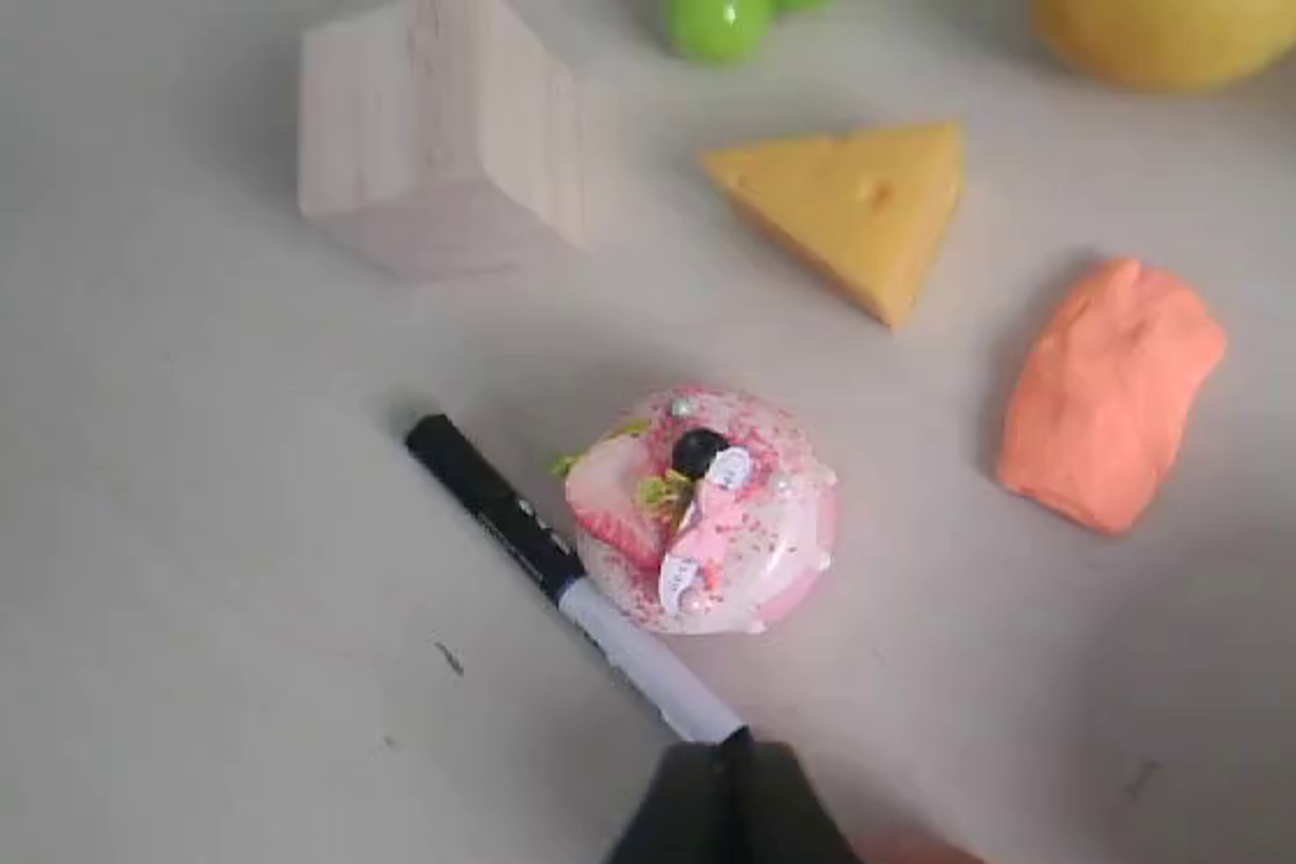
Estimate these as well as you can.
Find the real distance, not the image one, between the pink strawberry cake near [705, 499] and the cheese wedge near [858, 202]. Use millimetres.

About 94 mm

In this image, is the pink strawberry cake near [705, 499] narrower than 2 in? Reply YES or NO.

NO

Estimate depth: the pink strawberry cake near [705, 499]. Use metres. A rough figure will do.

About 0.29 m

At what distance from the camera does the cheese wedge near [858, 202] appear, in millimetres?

About 311 mm

